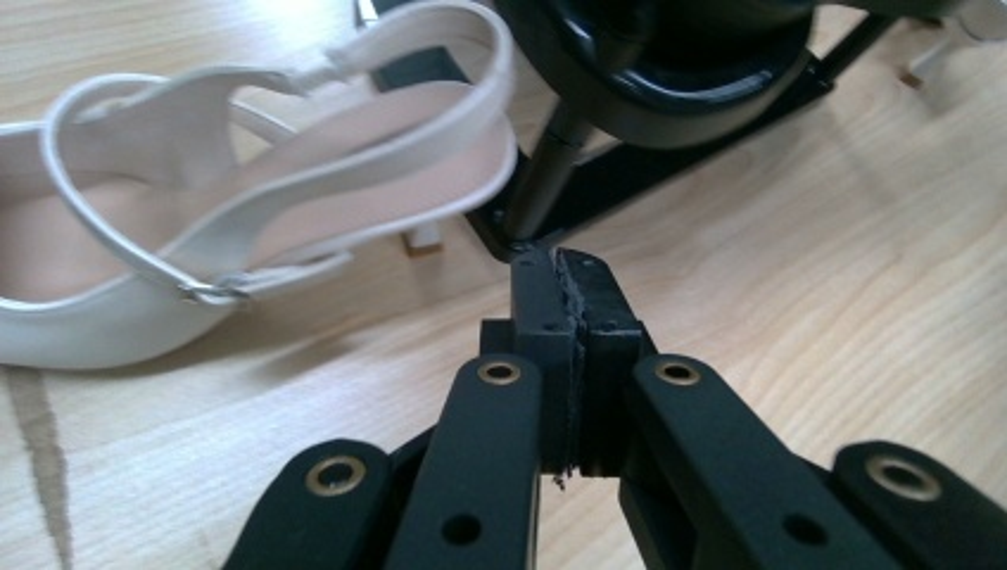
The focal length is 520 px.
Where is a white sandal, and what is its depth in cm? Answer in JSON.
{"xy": [404, 160], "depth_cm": 12.7}
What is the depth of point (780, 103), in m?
0.308
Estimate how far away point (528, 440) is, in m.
0.063
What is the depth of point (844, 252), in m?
0.285
